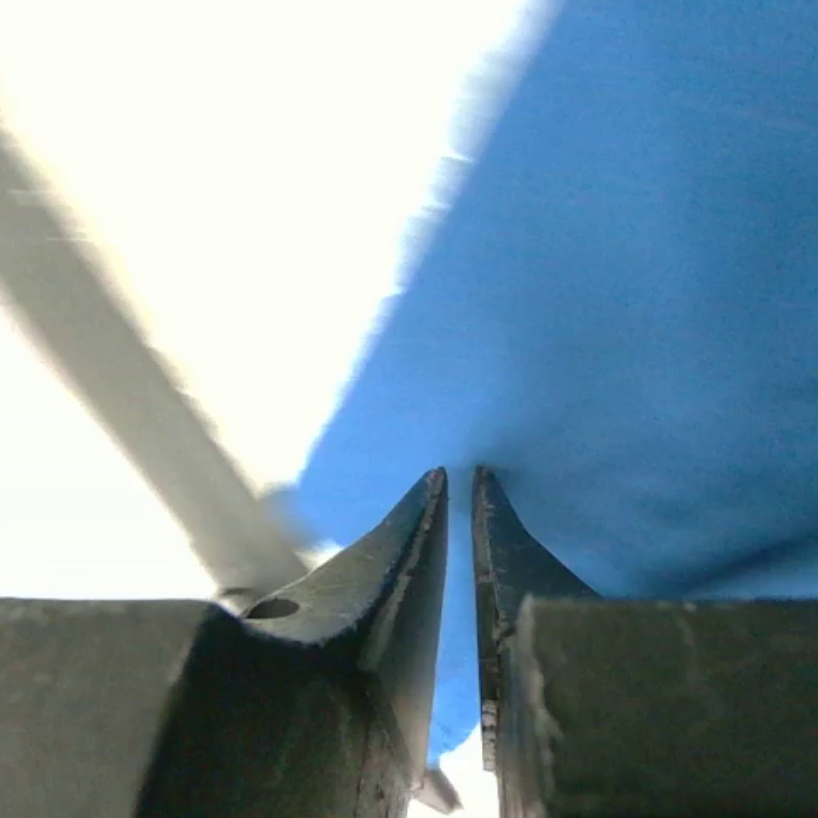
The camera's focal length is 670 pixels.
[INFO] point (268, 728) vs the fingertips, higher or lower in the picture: lower
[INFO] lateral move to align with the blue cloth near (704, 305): right: 4.4cm
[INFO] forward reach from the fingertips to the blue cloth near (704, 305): 0.6cm
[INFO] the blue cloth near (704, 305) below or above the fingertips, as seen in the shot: above
